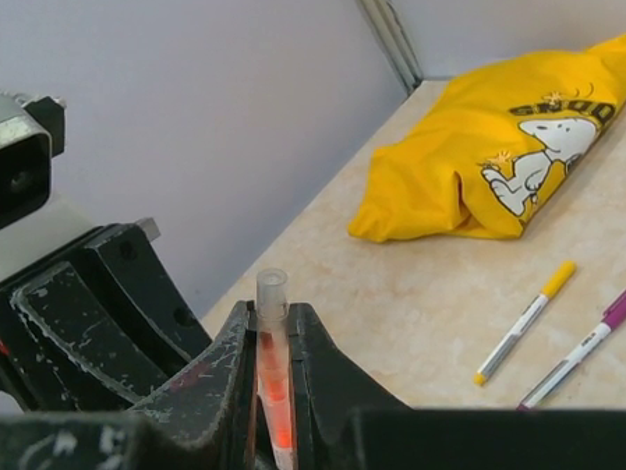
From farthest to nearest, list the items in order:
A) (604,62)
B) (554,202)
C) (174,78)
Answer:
1. (174,78)
2. (604,62)
3. (554,202)

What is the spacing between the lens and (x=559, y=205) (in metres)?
0.564

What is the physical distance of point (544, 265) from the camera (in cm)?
52.1

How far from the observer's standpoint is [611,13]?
25.24 inches

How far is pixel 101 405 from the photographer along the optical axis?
0.183m

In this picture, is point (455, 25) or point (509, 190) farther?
point (455, 25)

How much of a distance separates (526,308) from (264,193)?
0.472 metres

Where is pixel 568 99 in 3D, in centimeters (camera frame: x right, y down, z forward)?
(28.1, -14.9, 61.1)

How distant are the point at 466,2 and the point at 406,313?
473 millimetres

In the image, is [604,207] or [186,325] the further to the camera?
[604,207]

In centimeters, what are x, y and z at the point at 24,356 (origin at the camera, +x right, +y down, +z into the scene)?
(-9.8, 4.1, 18.1)

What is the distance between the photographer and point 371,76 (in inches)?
36.43

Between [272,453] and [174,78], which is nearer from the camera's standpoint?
[272,453]

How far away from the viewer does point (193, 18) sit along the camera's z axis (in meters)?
0.743

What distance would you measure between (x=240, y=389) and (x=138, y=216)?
0.703m

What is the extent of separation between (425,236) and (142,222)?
456mm

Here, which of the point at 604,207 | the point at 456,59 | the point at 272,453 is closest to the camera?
the point at 272,453

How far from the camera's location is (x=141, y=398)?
0.181m

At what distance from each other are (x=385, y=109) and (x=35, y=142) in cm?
82.7

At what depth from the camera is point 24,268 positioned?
0.649ft

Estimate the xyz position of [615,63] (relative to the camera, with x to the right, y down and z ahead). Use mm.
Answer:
(334, -189, 614)

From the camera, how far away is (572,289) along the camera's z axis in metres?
0.487

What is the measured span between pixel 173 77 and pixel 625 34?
0.564m
